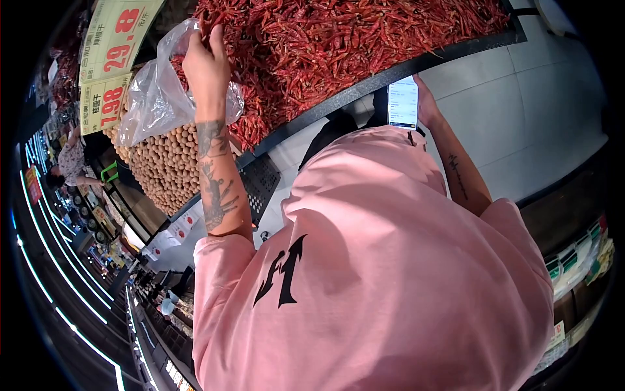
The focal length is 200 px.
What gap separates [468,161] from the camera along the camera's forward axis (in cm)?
31.6

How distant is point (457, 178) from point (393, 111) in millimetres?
225

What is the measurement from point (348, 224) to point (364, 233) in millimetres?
25

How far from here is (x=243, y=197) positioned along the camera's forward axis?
319 millimetres

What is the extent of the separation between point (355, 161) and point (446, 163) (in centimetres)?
22.4

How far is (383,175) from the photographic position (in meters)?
0.263

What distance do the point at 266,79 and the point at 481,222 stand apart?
0.418 m

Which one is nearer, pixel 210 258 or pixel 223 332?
pixel 223 332

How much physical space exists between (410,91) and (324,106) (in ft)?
0.723

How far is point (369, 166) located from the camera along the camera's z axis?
0.938 feet

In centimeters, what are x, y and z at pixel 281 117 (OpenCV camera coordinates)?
(-8.3, -17.2, 43.0)

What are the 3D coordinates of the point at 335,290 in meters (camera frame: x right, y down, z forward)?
(0.015, 0.087, 0.162)

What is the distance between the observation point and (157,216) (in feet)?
6.220

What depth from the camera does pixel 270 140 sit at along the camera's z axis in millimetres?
472

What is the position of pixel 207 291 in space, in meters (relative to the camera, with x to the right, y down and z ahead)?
(-0.154, 0.139, 0.223)

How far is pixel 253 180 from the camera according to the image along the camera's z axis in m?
1.295

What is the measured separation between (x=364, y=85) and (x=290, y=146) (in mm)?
1262

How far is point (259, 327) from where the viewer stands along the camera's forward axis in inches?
5.83

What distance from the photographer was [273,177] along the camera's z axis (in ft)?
4.856
